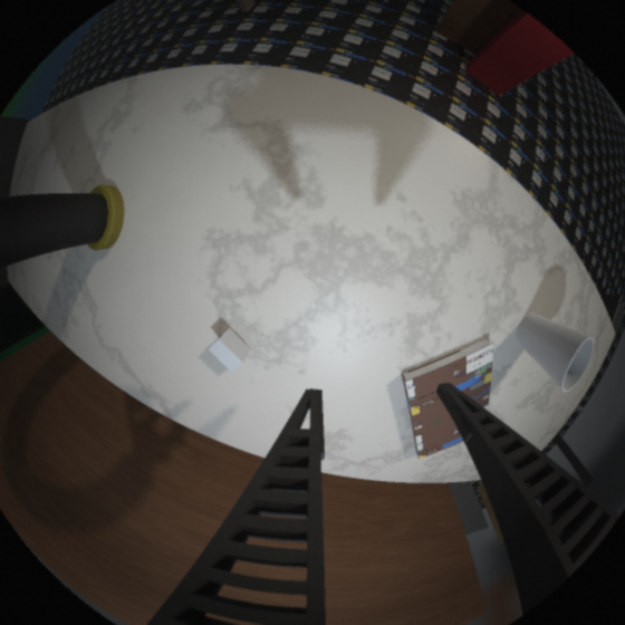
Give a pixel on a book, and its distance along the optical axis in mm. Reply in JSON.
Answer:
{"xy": [429, 407], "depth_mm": 253}

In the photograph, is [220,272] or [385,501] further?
[385,501]

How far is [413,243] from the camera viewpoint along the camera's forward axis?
0.675 feet

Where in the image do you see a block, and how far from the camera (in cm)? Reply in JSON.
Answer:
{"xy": [230, 349], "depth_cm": 22.3}

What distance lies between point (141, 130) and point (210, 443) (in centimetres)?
75.6

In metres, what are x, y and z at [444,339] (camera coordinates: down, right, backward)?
(0.032, 0.156, -0.238)

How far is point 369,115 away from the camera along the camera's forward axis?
0.535 ft

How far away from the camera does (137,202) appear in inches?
7.84

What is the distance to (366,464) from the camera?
32.2 centimetres

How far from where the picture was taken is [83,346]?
0.925 feet

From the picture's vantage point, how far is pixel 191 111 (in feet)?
0.530

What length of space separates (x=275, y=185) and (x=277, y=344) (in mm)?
166

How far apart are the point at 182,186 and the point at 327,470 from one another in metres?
0.461

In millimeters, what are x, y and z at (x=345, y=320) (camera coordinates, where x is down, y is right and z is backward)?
(9, 34, -236)

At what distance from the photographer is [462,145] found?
163mm

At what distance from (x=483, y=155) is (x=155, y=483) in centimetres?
87.9

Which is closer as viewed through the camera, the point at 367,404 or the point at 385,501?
the point at 367,404

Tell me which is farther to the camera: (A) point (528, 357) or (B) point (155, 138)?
(A) point (528, 357)

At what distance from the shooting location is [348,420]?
284 millimetres

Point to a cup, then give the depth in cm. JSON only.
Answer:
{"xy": [556, 348], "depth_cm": 15.0}
